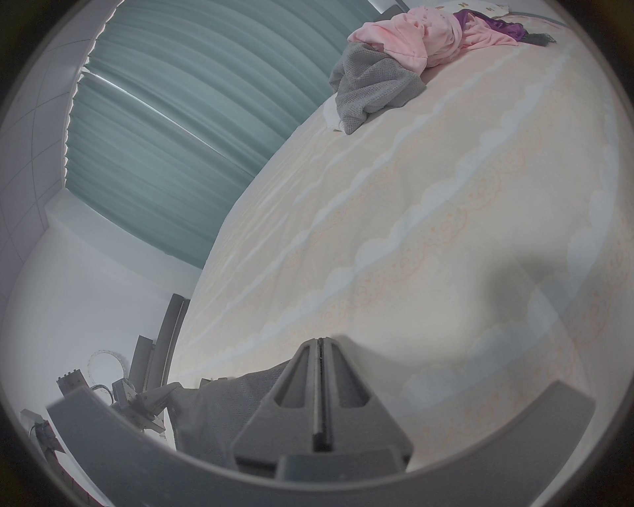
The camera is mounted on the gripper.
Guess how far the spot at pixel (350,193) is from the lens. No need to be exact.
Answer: 6 inches.
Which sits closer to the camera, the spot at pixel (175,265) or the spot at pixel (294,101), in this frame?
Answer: The spot at pixel (294,101).
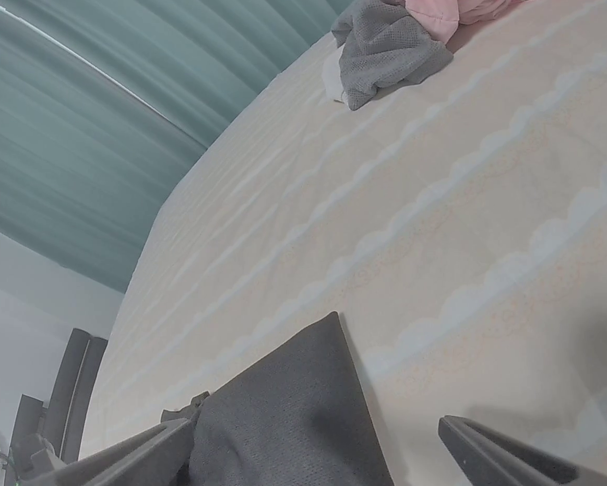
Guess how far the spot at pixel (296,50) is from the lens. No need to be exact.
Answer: 50 inches.
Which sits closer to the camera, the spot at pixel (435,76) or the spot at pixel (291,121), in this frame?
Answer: The spot at pixel (435,76).
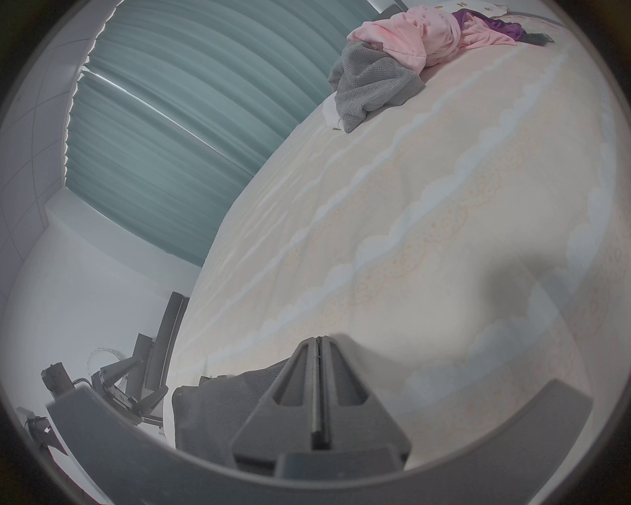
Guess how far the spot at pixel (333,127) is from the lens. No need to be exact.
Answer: 11 inches.
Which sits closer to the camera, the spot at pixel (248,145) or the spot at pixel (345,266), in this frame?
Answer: The spot at pixel (345,266).
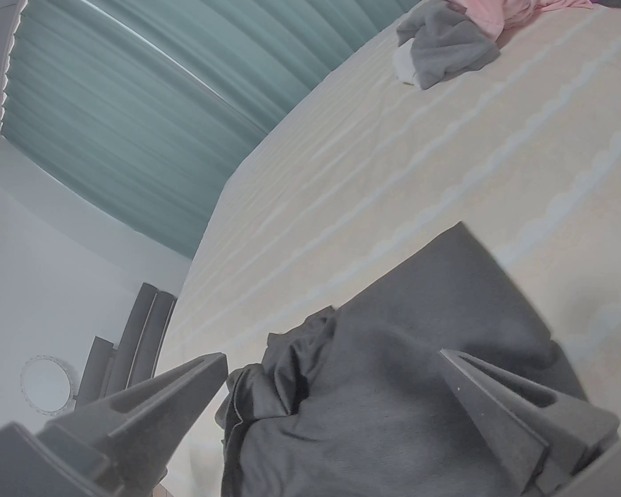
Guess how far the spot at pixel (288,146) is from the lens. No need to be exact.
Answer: 27 inches.
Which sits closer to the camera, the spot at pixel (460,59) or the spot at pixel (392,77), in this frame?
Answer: The spot at pixel (460,59).
